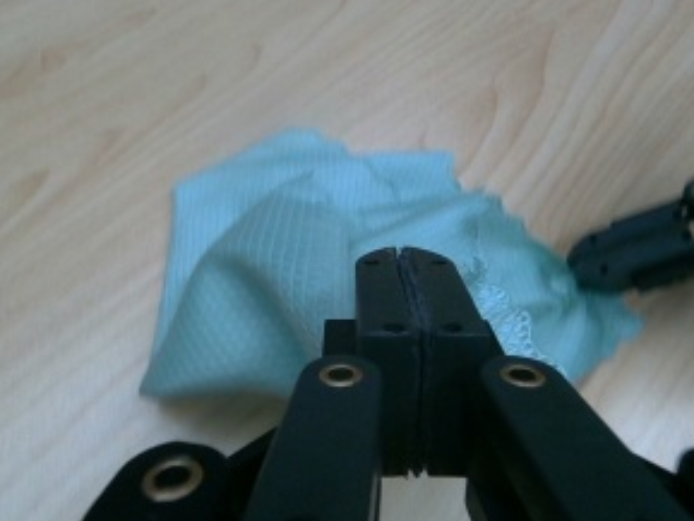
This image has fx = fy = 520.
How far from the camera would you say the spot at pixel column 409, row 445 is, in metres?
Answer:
0.081 m
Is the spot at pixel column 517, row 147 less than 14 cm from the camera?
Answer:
no
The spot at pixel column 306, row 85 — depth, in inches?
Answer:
9.8 in
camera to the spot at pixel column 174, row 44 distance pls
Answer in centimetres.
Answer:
25.9 cm
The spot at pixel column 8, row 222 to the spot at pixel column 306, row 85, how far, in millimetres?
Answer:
141 mm
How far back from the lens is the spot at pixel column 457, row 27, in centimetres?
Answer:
27.7 cm
